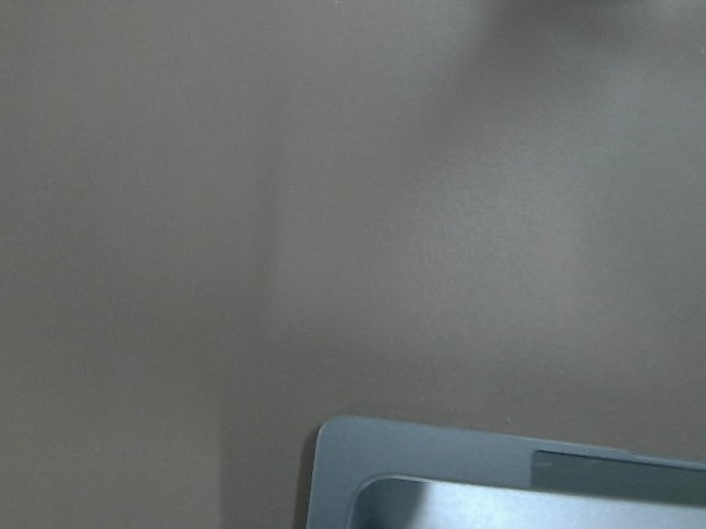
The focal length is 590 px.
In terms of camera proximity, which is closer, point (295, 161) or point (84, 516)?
point (84, 516)

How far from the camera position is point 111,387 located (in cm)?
21.4

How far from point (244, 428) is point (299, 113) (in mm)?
133

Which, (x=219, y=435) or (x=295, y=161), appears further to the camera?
(x=295, y=161)

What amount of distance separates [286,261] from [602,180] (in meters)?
0.153

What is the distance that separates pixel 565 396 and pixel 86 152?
0.722 feet

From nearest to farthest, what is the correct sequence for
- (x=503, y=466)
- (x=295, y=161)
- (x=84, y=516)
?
(x=84, y=516)
(x=503, y=466)
(x=295, y=161)

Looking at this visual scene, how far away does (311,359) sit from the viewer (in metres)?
0.232

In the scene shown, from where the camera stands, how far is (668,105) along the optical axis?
29.8 centimetres

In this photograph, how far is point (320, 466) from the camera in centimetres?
21.5

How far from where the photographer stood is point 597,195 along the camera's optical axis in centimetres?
27.7

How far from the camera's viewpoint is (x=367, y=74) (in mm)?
267

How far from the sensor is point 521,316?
25.5cm

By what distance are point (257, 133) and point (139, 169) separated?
0.050 metres

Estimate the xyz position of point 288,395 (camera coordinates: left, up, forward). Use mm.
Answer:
(25, -51, 227)

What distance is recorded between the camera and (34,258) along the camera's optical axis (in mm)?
220

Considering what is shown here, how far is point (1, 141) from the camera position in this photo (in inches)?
8.96

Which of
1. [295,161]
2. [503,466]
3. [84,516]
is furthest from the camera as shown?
[295,161]

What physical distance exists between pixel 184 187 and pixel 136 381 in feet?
0.259

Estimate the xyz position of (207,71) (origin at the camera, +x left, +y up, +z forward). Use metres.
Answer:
(0.062, 0.082, 0.252)

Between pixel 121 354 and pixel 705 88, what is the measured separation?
0.304 metres

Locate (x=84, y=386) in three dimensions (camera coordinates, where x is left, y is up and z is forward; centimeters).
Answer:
(9.9, -4.5, 21.3)

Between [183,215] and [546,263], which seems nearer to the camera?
[183,215]
